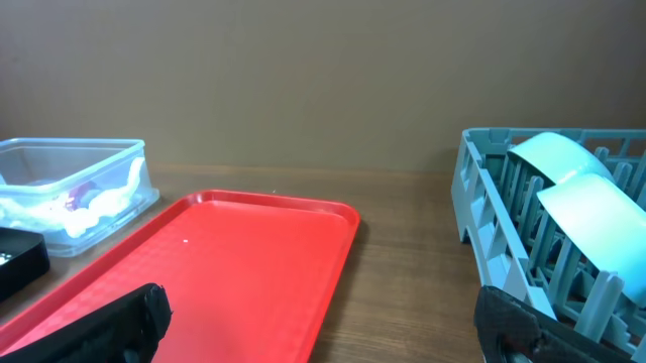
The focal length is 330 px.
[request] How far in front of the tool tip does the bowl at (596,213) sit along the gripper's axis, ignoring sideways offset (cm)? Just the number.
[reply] 15
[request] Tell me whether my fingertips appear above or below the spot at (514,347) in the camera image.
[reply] above
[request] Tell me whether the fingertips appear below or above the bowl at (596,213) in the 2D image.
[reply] below
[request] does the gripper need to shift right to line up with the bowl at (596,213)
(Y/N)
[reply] Y
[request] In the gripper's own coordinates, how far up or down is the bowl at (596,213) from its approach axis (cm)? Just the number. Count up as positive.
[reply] -6
